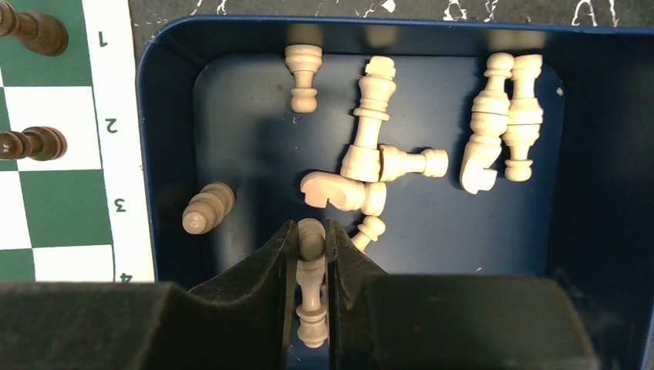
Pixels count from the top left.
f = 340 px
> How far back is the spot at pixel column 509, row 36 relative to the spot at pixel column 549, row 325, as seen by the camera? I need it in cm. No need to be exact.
8 centimeters.
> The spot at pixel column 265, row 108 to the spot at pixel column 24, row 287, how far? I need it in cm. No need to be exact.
13 centimeters.
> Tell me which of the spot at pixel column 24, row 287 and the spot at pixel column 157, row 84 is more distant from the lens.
The spot at pixel column 157, row 84.
